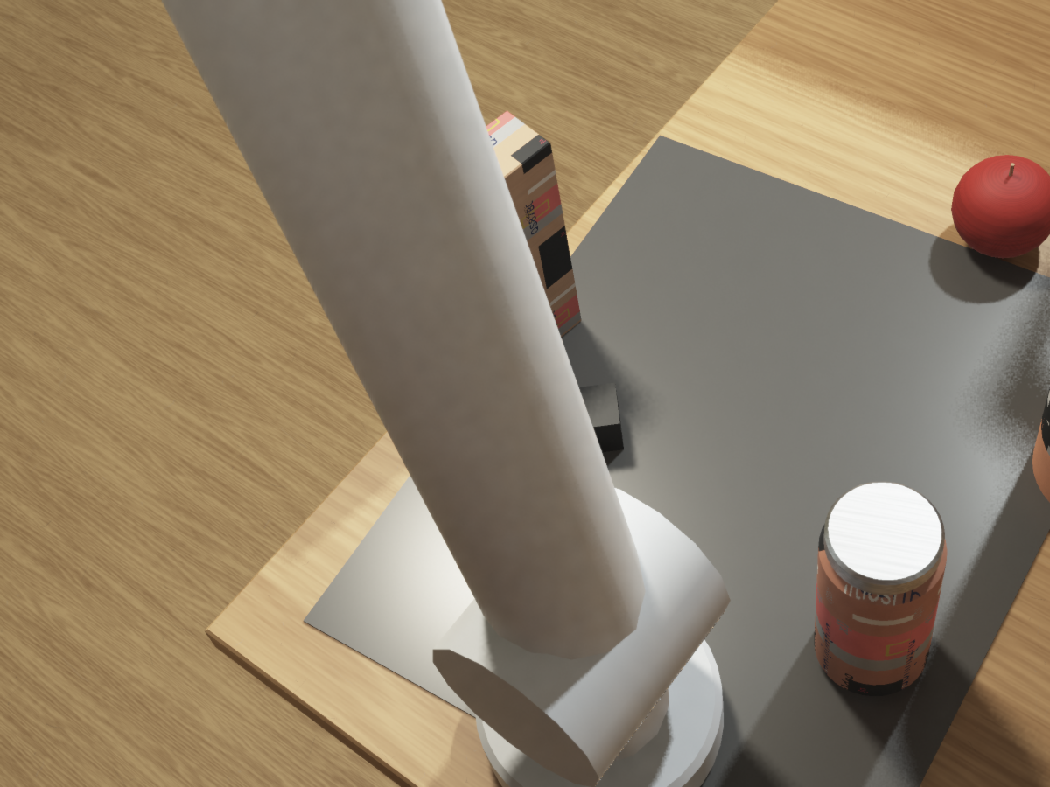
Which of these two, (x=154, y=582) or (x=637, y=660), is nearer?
(x=637, y=660)

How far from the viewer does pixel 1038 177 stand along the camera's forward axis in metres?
1.019

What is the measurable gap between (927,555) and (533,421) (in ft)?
0.864

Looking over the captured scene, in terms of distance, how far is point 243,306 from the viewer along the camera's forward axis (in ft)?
6.895

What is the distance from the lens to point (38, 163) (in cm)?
230.3

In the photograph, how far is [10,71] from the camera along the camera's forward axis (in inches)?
95.37

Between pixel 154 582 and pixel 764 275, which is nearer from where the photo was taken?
pixel 764 275

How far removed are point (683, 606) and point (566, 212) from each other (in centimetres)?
137.5

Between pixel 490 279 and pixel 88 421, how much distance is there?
1.559 meters

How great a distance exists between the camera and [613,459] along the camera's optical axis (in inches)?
39.92

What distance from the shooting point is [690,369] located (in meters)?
1.045

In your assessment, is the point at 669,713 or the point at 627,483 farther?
the point at 627,483

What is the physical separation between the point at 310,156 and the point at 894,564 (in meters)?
0.414

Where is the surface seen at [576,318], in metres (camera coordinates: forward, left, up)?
(1.071, -0.035, 0.051)

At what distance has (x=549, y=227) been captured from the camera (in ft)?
3.225

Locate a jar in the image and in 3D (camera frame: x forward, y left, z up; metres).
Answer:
[878,587], at (0.790, -0.177, -0.097)

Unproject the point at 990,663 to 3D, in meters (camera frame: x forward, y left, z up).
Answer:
(0.907, -0.268, -0.155)

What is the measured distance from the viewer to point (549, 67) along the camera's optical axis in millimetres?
2273
